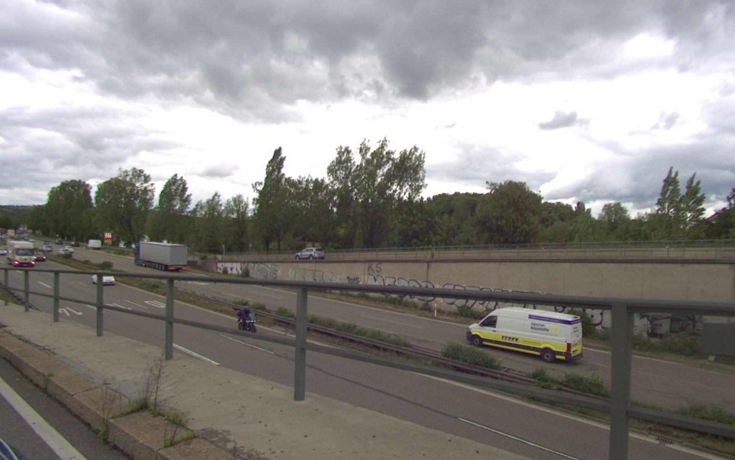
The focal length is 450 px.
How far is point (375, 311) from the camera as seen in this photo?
40.8 metres

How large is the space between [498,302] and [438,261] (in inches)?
256

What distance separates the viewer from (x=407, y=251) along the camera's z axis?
54313mm

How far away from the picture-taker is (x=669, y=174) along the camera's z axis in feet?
126

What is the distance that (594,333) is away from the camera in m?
22.9

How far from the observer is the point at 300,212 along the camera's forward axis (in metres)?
67.0

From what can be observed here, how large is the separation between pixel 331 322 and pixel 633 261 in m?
20.2

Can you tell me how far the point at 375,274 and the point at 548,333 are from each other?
895 inches

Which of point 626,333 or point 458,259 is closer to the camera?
point 626,333

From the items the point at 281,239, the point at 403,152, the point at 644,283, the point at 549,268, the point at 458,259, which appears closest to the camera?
the point at 644,283

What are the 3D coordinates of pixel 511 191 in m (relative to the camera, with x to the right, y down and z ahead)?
(15.33, -4.03, 47.65)

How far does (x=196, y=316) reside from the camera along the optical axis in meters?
35.3

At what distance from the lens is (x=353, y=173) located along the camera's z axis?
6838 centimetres

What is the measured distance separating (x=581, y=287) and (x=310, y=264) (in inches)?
1195

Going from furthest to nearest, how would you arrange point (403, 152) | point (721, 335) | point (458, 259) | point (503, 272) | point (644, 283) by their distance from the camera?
1. point (403, 152)
2. point (458, 259)
3. point (503, 272)
4. point (644, 283)
5. point (721, 335)

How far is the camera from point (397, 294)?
141 feet

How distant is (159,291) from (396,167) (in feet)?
112

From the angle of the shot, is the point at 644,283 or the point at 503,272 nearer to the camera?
the point at 644,283

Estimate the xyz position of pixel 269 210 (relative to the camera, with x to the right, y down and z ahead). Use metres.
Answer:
(-15.42, -2.91, 70.89)

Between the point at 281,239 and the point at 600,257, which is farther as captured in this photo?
the point at 281,239

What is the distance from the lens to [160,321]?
32.9 m

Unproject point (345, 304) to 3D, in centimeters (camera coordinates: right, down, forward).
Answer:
(-218, 713, 4422)

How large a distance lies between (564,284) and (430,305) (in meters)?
12.2
